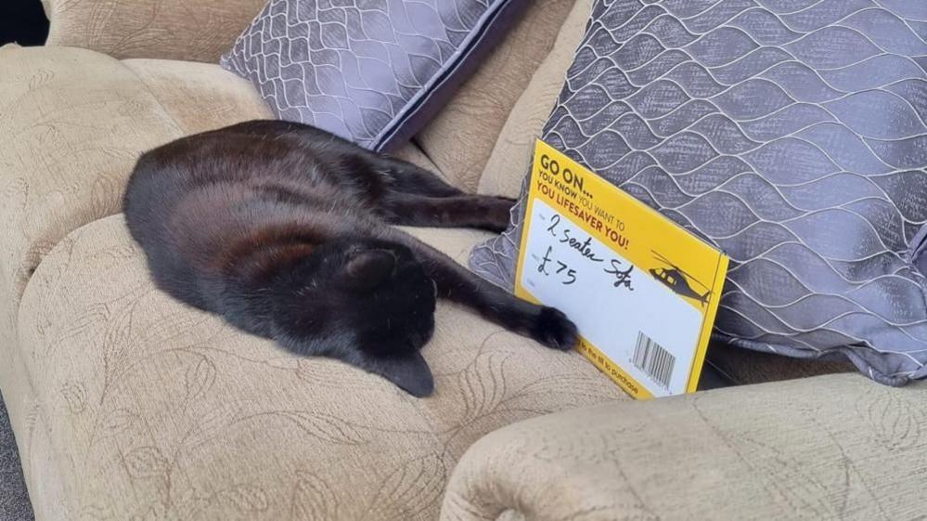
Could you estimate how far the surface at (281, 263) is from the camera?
1.20 m
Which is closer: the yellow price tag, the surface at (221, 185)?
the yellow price tag
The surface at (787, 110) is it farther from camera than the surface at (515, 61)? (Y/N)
N
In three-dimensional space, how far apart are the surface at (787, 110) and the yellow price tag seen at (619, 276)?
0.20 m
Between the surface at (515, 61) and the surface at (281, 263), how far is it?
0.37 m
